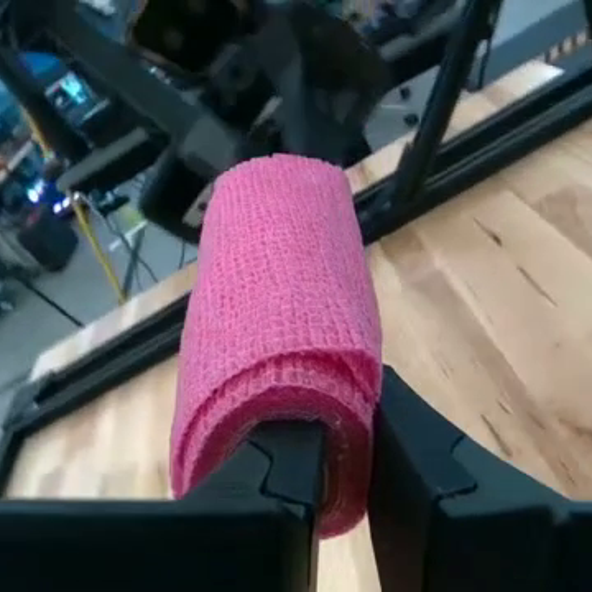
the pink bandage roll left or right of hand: left
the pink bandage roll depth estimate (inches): 3.5
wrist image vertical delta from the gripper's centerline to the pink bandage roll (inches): up by 0.7
